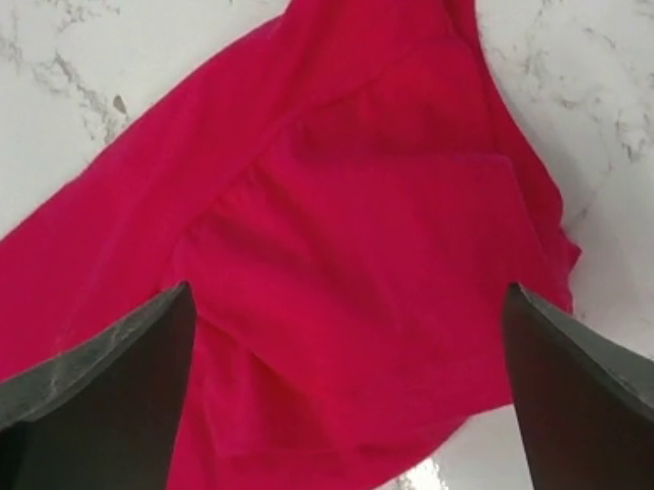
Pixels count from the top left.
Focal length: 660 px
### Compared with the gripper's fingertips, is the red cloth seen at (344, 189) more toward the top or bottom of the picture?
top

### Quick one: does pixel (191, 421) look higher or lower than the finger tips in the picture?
lower

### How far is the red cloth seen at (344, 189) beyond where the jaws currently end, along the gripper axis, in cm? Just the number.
11.2

